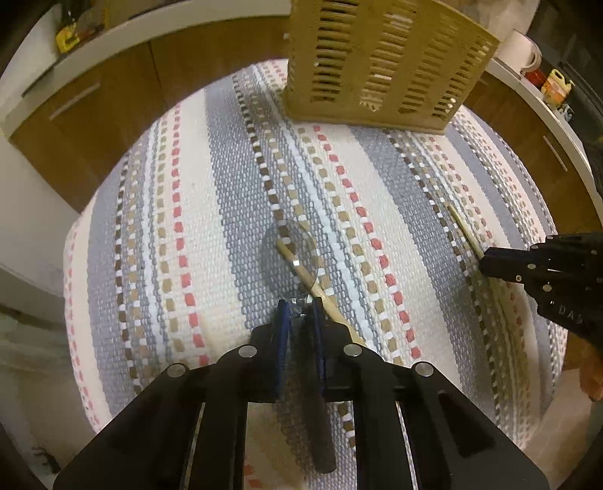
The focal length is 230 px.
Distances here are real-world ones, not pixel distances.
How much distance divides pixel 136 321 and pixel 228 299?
0.222ft

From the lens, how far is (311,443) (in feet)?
0.335

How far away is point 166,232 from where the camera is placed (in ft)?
0.465

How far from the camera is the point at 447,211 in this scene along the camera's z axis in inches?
6.60

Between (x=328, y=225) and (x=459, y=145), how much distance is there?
0.207m

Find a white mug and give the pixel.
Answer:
(525,52)

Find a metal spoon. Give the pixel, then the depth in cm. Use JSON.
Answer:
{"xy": [290, 245], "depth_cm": 14.6}

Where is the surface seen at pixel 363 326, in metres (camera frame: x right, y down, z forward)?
(0.037, 0.046, 0.131)

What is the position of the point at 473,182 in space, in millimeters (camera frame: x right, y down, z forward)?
(180, -71, 186)

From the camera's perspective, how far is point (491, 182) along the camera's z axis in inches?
7.56

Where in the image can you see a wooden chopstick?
(323, 297)

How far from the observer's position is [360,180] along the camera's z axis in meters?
0.169

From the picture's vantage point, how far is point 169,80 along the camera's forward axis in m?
0.280

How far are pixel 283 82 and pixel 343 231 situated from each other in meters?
0.196

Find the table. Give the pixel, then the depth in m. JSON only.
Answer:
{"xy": [395, 166], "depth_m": 0.179}

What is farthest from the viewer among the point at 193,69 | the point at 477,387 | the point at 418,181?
the point at 193,69

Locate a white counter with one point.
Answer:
[112, 34]

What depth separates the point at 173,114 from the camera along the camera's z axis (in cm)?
18.6

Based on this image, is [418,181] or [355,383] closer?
[355,383]

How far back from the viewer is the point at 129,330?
115 millimetres

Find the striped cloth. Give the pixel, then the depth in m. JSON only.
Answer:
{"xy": [211, 225], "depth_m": 0.146}

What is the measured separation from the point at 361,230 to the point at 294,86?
5.16 inches

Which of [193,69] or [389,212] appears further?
[193,69]
